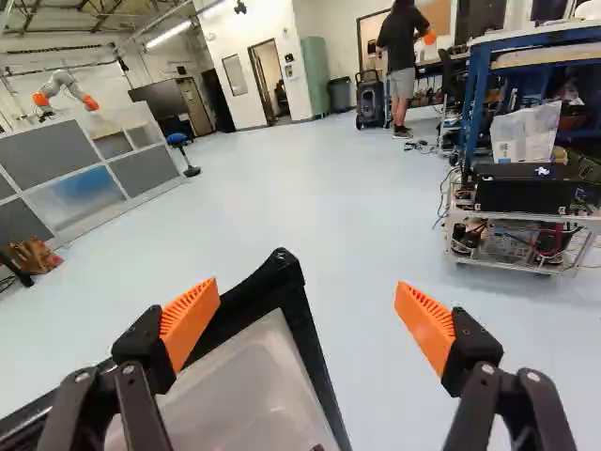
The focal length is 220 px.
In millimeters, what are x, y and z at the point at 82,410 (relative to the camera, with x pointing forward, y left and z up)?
(84, 89, -69)

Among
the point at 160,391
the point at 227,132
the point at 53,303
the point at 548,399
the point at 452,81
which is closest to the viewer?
the point at 548,399

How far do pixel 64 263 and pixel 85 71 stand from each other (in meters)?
7.063

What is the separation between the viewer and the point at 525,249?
1008mm

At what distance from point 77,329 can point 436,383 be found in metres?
1.970

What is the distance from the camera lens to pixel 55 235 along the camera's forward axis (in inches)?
95.19

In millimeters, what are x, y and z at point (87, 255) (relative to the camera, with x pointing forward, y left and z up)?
(2189, 2207, -203)

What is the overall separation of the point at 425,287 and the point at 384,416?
2.046 ft

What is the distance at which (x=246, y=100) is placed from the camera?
7123 mm

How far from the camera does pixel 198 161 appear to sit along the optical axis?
199.32 inches

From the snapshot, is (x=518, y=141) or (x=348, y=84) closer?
(x=518, y=141)

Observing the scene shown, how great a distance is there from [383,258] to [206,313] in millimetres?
1328

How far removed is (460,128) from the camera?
7.286 ft

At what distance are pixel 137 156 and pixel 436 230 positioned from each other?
3789 mm

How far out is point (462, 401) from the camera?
9.0 cm

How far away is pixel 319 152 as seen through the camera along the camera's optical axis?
3649mm

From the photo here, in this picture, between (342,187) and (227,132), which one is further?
(227,132)

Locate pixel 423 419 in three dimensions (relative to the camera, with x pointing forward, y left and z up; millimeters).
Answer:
(709, -364, -594)

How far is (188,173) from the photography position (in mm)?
3889

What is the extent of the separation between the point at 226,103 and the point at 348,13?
4566 mm

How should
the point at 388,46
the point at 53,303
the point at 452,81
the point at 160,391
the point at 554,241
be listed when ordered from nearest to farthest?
the point at 160,391 < the point at 554,241 < the point at 53,303 < the point at 452,81 < the point at 388,46

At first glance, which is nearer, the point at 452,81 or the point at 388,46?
the point at 452,81

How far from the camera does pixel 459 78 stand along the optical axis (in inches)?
107.26
